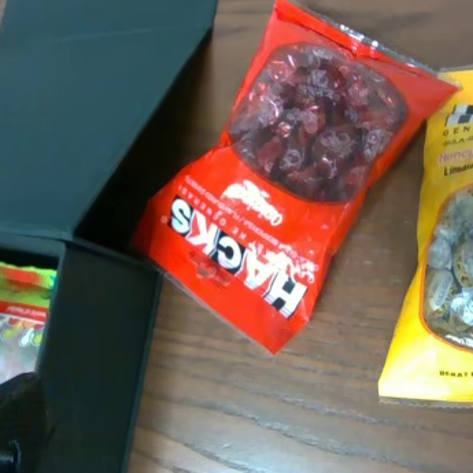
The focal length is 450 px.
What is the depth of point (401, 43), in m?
0.25
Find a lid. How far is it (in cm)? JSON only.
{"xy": [0, 162], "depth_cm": 24.3}
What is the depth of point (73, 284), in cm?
20.1
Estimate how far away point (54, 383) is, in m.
0.20
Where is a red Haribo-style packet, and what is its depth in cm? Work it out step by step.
Pixel: (247, 221)
Opposite edges: (203, 300), (369, 40)
Apparent size = sqrt((369 - 203)**2 + (300 - 40)**2) = 308 px
Physical size ~ 16.1 cm
Depth = focal length * physical size / apparent size = 450 * 16.1 / 308 = 23.5 cm
